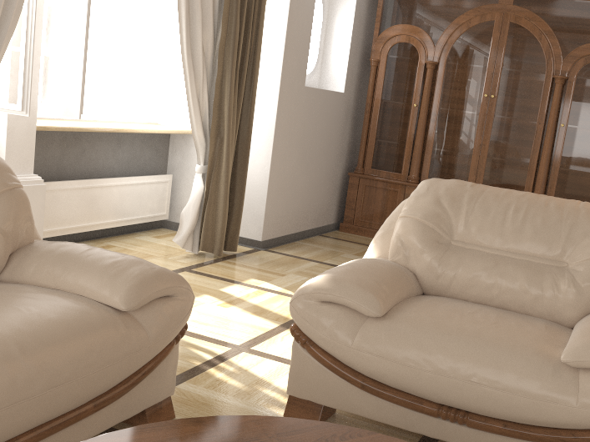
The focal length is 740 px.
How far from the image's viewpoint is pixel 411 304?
2.68 m

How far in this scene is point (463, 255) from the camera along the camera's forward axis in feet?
9.57

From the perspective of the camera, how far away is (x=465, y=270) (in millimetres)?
2877

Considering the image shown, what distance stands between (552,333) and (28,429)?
169 cm

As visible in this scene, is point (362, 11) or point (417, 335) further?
point (362, 11)

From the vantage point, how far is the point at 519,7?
5.97 meters

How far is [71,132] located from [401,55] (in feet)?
9.76

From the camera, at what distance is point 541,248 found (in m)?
2.84

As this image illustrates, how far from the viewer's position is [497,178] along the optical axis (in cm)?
618

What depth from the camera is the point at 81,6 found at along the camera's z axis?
4047 mm

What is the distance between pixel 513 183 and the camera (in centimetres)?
613

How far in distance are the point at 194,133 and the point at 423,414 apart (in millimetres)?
2920

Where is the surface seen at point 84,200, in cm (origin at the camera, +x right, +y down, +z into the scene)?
(-137, -13, 496)

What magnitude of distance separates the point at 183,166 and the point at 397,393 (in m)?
3.68

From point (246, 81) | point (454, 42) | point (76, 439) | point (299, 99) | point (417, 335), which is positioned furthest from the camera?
point (454, 42)

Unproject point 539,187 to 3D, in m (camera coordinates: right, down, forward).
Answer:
(2.02, -0.28, 6.00)

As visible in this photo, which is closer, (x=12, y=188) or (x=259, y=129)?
(x=12, y=188)

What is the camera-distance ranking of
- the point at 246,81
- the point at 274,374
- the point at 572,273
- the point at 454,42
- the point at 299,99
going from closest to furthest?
the point at 572,273 → the point at 274,374 → the point at 246,81 → the point at 299,99 → the point at 454,42

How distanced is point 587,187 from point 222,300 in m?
3.36

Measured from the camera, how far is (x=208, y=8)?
4724 millimetres

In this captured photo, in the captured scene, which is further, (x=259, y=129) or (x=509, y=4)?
(x=509, y=4)

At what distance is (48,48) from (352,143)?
3.24m

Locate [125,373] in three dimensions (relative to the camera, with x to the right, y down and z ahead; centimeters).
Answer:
(-51, 46, 225)
